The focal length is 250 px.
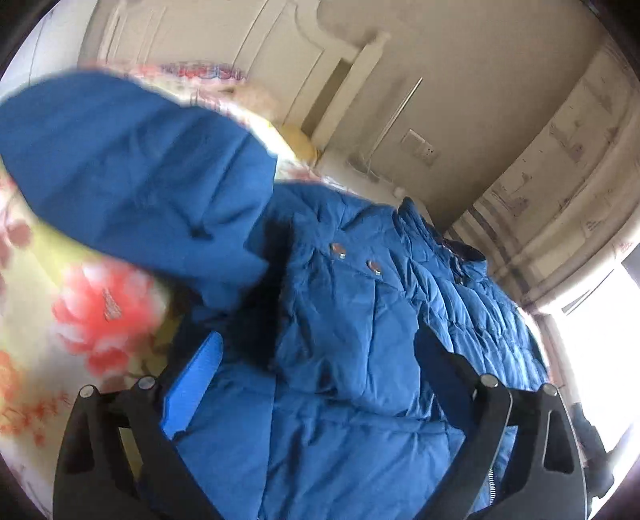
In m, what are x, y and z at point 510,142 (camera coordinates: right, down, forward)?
(0.871, -0.552, 0.760)

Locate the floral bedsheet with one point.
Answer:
(79, 312)

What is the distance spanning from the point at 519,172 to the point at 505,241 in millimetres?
279

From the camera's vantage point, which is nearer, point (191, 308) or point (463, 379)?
point (463, 379)

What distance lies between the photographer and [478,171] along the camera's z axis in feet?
2.952

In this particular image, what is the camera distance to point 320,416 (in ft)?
0.362

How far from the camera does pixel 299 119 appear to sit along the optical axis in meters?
0.868

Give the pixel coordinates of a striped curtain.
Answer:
(561, 179)

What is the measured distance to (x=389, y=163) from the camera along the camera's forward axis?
966 millimetres

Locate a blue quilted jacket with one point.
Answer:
(360, 312)

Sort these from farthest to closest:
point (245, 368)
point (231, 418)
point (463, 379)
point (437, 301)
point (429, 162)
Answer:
point (429, 162), point (437, 301), point (245, 368), point (231, 418), point (463, 379)

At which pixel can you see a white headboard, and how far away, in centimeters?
[279, 61], 70.8 centimeters

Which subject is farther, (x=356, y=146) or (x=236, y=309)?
(x=356, y=146)

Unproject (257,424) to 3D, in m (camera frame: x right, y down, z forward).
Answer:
(-0.028, 0.074, 0.094)

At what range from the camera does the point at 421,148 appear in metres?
0.897

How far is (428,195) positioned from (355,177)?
1.510 ft

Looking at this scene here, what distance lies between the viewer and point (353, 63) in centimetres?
68.9

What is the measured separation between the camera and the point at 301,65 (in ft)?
2.357

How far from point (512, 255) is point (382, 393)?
2.817ft

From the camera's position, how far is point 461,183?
3.149 feet

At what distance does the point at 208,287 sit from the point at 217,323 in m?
0.019
